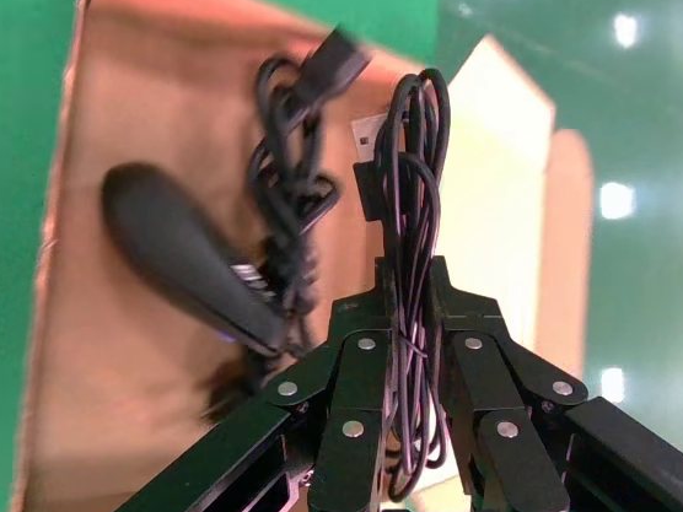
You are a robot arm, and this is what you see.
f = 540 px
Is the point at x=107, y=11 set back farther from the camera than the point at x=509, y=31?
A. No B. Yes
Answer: A
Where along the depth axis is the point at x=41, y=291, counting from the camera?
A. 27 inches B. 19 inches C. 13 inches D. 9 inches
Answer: D
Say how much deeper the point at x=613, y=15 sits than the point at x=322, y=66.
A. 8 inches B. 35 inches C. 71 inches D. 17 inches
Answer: A
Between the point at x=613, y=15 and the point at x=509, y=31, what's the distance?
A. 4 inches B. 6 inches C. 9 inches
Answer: B
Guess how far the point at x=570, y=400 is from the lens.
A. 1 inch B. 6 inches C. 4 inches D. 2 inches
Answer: C
